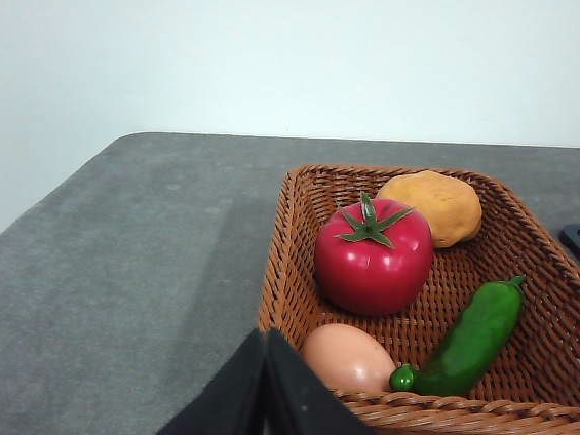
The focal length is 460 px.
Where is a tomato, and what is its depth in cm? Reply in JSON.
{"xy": [375, 259], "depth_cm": 29.9}
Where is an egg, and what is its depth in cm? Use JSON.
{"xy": [347, 358], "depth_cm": 24.4}
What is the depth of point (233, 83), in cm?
69.9
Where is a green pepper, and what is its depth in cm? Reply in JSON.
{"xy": [469, 335], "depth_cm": 27.2}
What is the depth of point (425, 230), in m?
0.313
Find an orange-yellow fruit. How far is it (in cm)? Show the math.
Location: (435, 206)
Edge pixels: (405, 174), (474, 235)
Apparent size = sqrt((474 - 405)^2 + (235 - 174)^2) = 92 px
Real size: about 7.8 cm
Distance = focal length * real size / apparent size = 460 * 7.8 / 92 = 39.0 cm
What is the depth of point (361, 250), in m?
0.303
